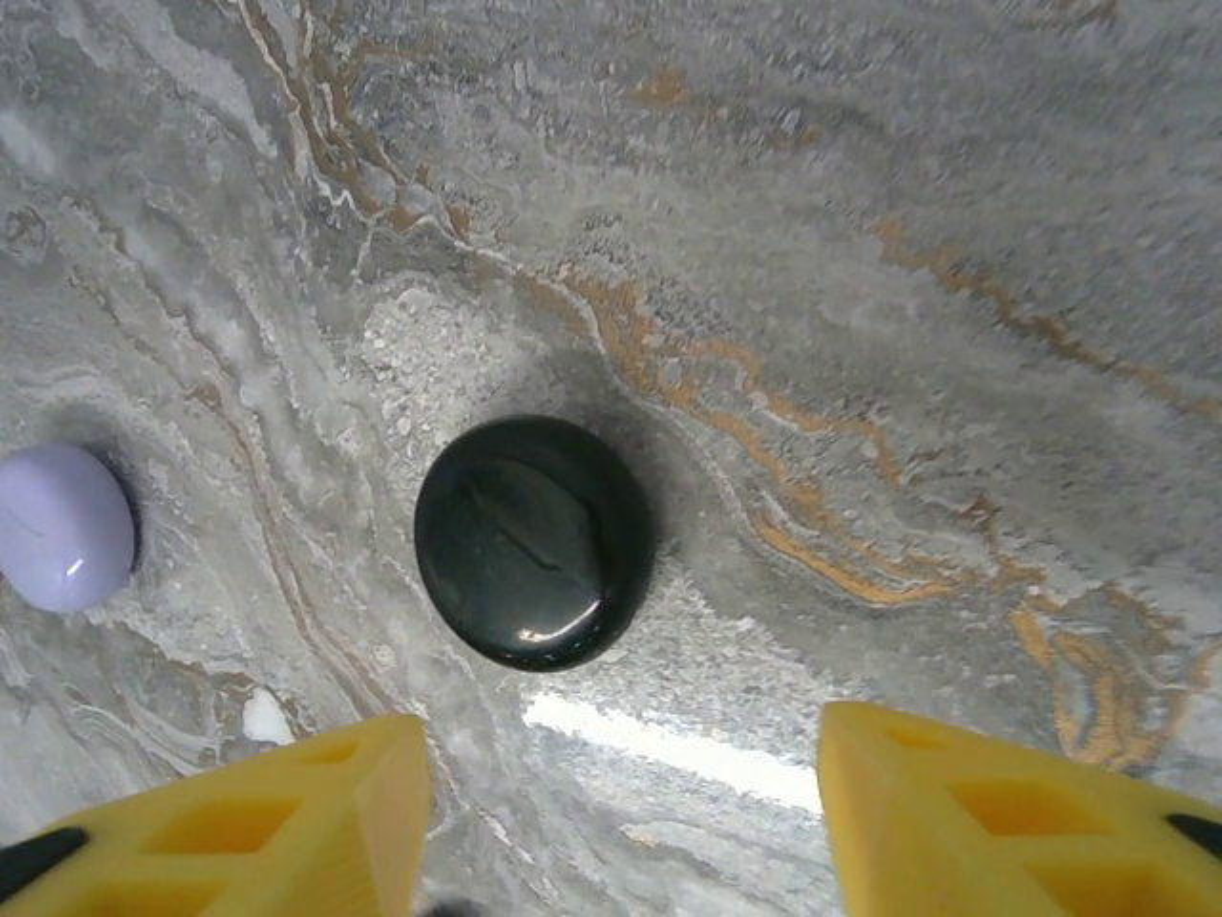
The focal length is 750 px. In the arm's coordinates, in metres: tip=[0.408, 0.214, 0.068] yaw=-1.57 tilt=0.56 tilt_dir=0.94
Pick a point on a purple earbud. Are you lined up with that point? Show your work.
Purple earbud: at (65, 514)
Going straight down, the gripper lands at: (744, 617)
Gap right in the image ≈ -0.183 m
Gap up in the image ≈ 0.011 m
Image right, in the arm's axes = (cos(yaw), sin(yaw)) = (cos(-1.57), sin(-1.57)) = (0.001, -1.000)
Image up, in the arm's axes = (-sin(yaw), cos(yaw)) = (1.000, 0.001)
Move = gap right * image right + gap up * image up = -0.183 * (0.001, -1.000) + 0.011 * (1.000, 0.001) = (0.011, 0.183) m
Target = tip + move = (0.408, 0.214) + (0.011, 0.183) = (0.419, 0.397) m
Length of the move = sqrt(0.011^2 + 0.183^2) = 0.183 m
Lined up (within 0.02 m)? 0.183 >= 0.02, so no
